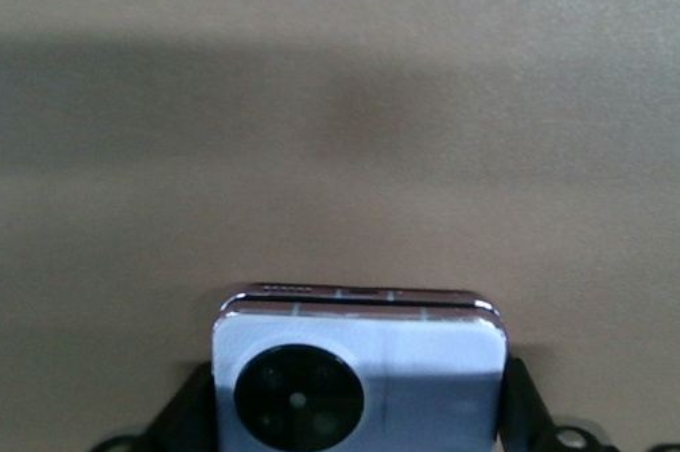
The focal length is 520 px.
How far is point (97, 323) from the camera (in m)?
0.144
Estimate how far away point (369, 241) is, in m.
0.138
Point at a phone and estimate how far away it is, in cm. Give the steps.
Pixel: (357, 394)
Opposite edges: (217, 394), (498, 394)
Apparent size = 498 - 217 = 281 px
Real size ≈ 7.3 cm
Depth = focal length × real size / apparent size = 520 × 7.3 / 281 = 13.5 cm
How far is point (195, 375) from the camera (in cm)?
14.1
